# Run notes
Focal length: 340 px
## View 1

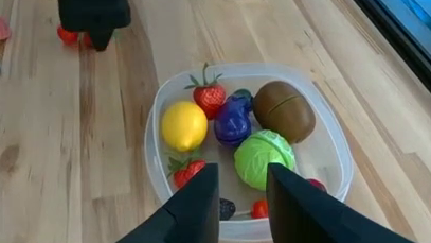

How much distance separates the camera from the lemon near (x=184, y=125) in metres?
Around 0.310 m
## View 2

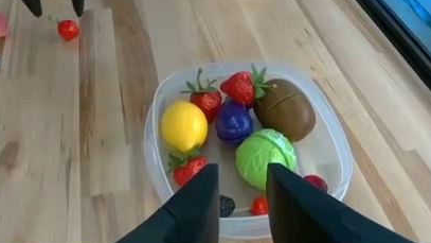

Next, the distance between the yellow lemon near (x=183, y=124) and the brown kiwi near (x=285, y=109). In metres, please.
Around 0.094 m
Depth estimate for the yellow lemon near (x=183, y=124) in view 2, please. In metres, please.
Around 0.309 m
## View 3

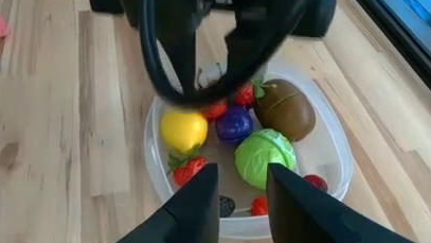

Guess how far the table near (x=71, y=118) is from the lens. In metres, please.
Around 0.355 m
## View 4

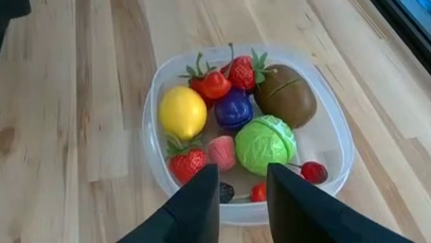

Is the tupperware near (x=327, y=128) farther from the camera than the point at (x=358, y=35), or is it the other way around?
The point at (x=358, y=35)
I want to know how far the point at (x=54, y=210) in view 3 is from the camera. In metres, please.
Around 0.293 m
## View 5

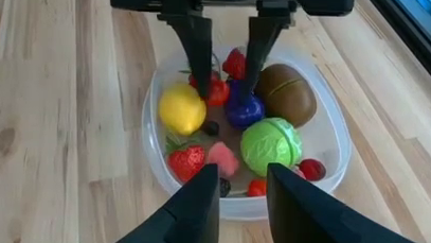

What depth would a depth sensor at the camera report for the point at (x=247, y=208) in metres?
Around 0.279 m
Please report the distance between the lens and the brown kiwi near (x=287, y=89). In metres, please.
Around 0.312 m
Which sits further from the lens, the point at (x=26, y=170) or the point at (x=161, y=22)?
The point at (x=161, y=22)
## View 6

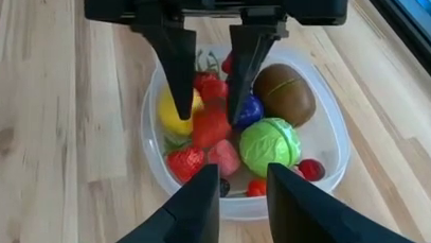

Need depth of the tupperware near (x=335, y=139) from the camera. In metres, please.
Around 0.348 m
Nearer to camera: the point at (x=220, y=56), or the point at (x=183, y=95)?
The point at (x=183, y=95)
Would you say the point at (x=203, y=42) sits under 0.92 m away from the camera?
Yes
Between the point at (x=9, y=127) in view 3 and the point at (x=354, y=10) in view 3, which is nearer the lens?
The point at (x=9, y=127) in view 3
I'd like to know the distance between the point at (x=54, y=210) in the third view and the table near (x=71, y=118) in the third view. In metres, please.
Around 0.101 m
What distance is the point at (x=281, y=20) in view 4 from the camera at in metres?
Around 0.459 m
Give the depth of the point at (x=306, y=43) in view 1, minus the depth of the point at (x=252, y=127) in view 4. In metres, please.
0.166 m
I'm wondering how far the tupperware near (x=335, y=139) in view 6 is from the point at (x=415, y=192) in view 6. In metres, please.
Around 0.086 m
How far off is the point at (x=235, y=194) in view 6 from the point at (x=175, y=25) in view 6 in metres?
Around 0.152 m
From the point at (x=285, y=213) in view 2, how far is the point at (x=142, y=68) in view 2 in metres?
Around 0.350 m
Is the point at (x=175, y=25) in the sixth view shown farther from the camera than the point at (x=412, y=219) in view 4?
No
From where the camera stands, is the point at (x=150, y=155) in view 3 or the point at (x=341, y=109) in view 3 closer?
The point at (x=150, y=155) in view 3
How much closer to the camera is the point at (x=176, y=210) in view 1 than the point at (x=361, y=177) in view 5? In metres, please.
0.252 m
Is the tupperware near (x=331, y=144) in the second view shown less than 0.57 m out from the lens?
Yes
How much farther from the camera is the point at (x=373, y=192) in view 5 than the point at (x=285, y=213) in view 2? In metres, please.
0.233 m
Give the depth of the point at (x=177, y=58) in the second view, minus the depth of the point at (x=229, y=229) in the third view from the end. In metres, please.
0.136 m
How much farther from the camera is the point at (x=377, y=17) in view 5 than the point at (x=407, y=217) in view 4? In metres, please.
0.175 m
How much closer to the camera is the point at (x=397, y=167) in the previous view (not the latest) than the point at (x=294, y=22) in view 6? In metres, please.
0.122 m
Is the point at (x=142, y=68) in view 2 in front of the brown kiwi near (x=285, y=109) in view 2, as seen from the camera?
No
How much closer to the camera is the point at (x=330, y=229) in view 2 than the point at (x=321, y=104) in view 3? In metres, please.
0.316 m
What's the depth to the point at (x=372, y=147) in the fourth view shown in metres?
Around 0.348 m
